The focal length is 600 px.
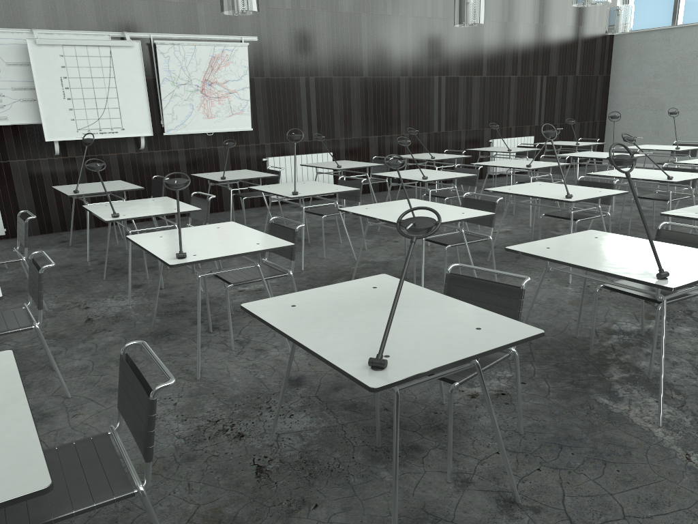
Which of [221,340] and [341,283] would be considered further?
[221,340]

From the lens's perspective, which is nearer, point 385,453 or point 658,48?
point 385,453

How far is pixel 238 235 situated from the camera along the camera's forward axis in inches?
141

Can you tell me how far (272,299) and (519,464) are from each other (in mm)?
1178

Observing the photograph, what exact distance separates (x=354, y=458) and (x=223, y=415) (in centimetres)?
72

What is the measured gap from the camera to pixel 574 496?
2.21 m

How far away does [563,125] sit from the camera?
38.5ft

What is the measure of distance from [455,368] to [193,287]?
10.8 ft

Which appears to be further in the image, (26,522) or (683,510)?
(683,510)

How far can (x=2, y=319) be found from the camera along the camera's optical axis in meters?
3.01

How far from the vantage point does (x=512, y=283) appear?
15.4ft

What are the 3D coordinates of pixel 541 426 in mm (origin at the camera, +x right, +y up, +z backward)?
(850, -724, -2669)

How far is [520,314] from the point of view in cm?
241

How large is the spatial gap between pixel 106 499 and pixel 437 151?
9.15m

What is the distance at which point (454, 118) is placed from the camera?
10.2m

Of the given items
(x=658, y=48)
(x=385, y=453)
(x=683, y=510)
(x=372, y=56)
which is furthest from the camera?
(x=658, y=48)

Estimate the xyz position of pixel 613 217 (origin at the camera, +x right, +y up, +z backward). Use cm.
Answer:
(309, 51, -707)

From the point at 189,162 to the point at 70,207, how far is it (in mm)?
1561

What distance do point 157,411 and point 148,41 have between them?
19.1 ft

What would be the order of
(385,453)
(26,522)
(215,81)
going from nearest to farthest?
(26,522)
(385,453)
(215,81)

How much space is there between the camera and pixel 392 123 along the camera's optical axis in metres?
9.55

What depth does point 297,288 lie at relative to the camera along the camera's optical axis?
4.75 m

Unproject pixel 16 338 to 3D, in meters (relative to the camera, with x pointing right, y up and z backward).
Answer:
(-2.14, -0.49, -3.88)
